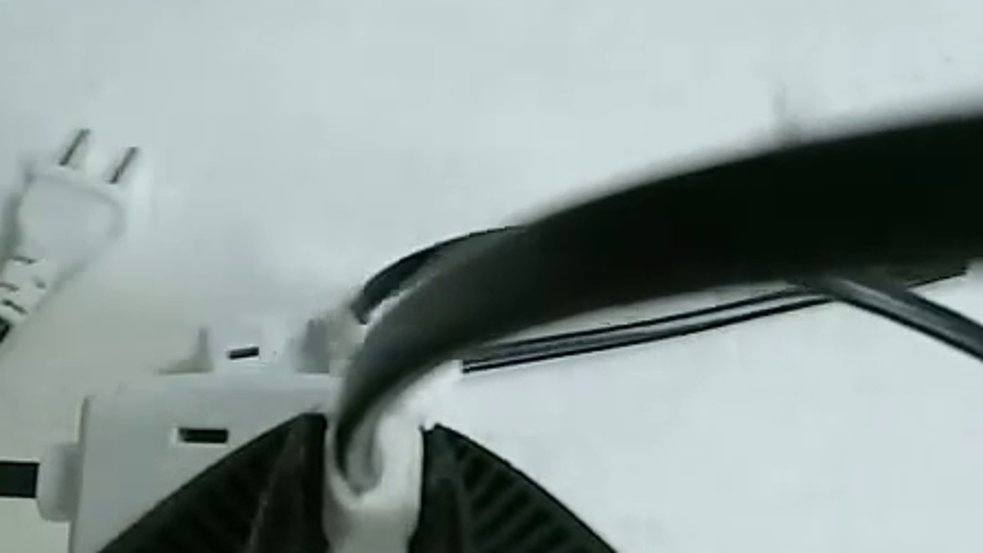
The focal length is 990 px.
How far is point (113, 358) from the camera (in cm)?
22.6
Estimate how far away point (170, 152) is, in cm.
24.3
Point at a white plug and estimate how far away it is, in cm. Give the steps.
Location: (75, 213)
Endpoints: (17, 216), (108, 247)
Size in pixels = √((108 - 17)² + (247 - 216)²) = 96 px
Physical size ≈ 2.3 cm
Depth = focal length · physical size / size in pixels = 990 · 2.3 / 96 = 23.7 cm
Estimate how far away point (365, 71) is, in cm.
25.3
